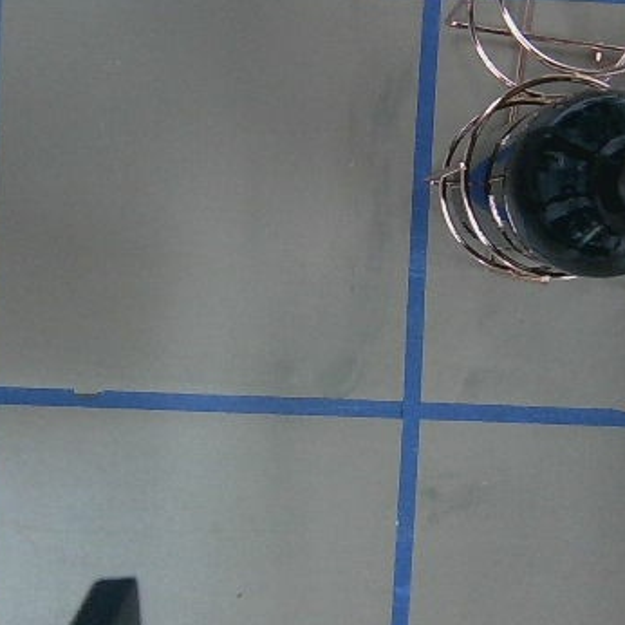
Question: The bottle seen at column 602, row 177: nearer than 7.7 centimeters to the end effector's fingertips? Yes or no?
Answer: No.

